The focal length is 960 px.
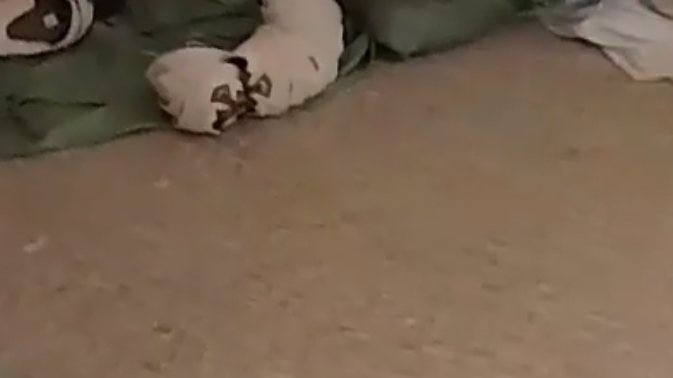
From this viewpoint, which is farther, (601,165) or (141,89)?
(141,89)

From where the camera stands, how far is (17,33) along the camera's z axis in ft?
6.040

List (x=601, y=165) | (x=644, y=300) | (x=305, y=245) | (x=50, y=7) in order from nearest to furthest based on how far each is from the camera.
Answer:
1. (x=644, y=300)
2. (x=305, y=245)
3. (x=601, y=165)
4. (x=50, y=7)

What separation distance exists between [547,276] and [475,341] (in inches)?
6.02

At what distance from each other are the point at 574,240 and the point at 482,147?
25.4 centimetres

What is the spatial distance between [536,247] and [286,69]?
53.8 centimetres

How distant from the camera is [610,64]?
1708 millimetres

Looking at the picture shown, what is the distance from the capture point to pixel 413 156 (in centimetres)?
147.8

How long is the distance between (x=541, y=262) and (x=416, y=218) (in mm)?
186

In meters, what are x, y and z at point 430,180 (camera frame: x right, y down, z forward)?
(0.139, -0.013, 1.429)

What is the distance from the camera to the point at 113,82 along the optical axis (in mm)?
1743

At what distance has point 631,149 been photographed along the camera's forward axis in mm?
1482

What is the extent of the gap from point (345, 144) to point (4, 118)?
586 mm

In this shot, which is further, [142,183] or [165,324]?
[142,183]

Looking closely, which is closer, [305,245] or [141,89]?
[305,245]

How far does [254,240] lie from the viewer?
1341 millimetres

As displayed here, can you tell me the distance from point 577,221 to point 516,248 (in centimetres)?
11.0

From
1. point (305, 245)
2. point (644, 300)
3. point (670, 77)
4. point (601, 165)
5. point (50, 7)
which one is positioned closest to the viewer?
point (644, 300)

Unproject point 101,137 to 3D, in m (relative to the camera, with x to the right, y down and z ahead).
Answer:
(-0.389, -0.085, 1.580)

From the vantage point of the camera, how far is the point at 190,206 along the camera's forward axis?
1.416 metres

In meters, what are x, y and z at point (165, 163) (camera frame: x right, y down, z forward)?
(-0.272, -0.041, 1.519)

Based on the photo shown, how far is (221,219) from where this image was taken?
138.1cm

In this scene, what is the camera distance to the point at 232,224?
137.2 cm
